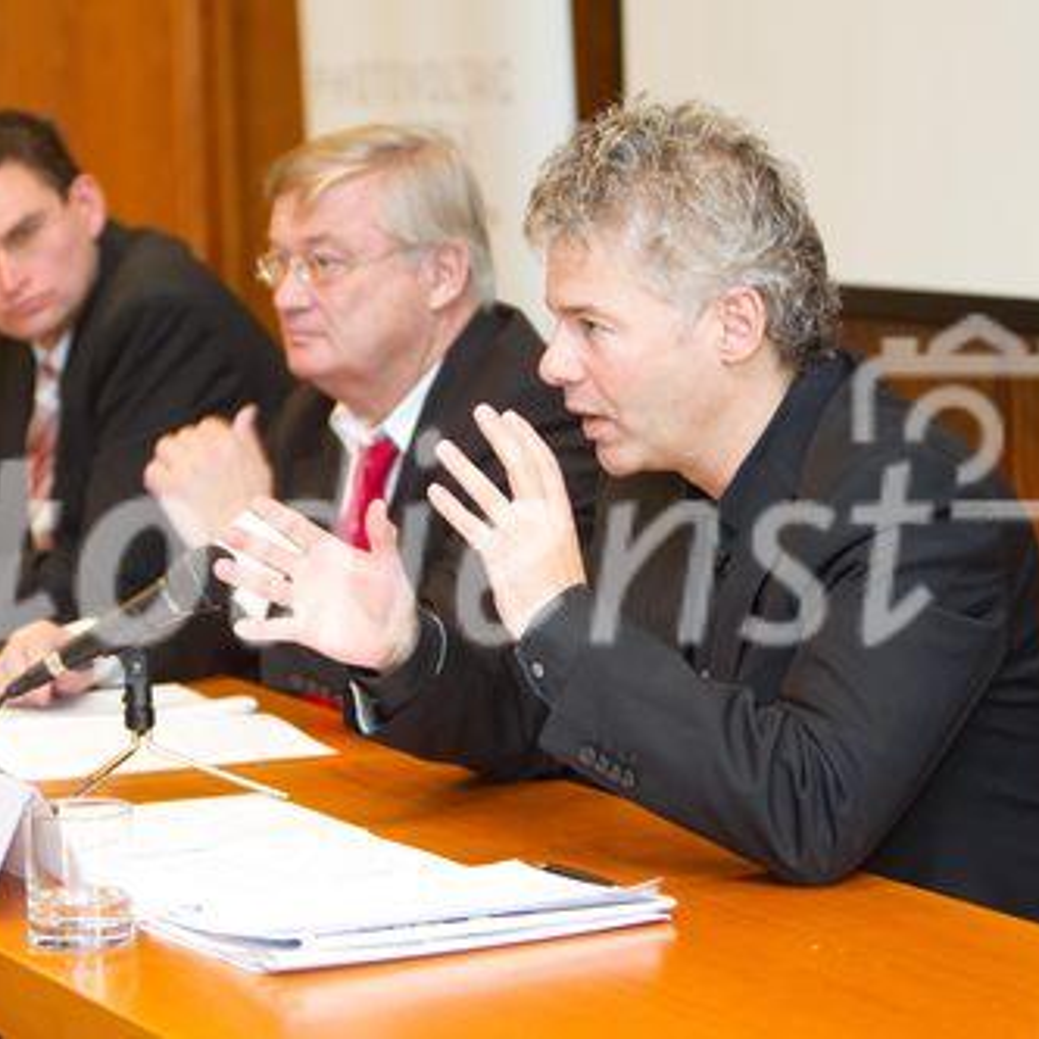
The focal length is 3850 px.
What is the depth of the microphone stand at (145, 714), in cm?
358.4
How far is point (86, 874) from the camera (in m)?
3.102
